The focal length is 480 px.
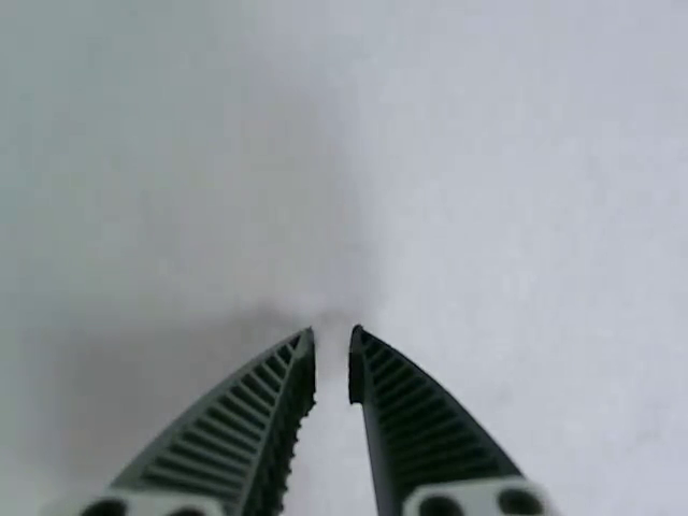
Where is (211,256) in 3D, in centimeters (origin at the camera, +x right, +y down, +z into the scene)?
(-3.6, 0.0, 13.2)

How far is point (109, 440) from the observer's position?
0.460ft

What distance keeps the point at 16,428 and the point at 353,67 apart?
0.14m

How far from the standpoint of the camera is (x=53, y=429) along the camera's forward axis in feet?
0.46

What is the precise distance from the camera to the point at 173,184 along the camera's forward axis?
0.427ft

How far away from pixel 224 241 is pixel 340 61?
5.6cm

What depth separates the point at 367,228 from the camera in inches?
5.12

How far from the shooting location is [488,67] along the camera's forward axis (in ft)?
0.41

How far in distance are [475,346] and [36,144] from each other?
131 millimetres

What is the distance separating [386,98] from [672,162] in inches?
2.97

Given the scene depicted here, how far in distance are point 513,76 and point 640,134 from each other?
3.6 cm

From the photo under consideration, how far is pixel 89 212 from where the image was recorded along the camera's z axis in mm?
132

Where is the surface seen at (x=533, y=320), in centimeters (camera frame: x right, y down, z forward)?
(5.2, 1.7, 13.2)

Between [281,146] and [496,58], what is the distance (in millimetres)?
59

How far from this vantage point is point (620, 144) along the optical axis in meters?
0.12

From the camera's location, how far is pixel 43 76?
0.13 m

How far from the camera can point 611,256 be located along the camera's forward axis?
0.13 m

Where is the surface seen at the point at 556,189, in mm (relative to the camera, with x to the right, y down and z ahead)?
(56, -18, 127)
